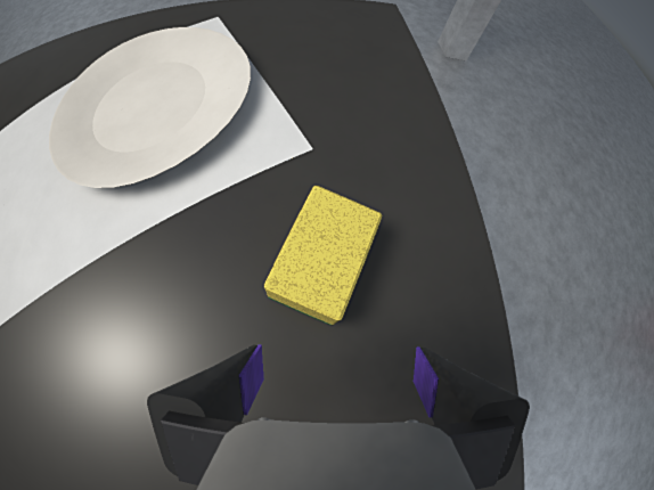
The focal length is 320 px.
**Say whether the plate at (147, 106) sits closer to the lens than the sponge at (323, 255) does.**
no

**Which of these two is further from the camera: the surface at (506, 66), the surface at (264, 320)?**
the surface at (506, 66)

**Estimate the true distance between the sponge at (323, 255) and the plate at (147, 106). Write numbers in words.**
two hundred sixty-two millimetres

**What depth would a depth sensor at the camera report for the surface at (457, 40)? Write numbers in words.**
one thousand two hundred sixty millimetres

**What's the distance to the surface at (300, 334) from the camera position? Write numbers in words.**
two hundred forty-three millimetres

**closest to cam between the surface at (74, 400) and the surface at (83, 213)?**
the surface at (74, 400)

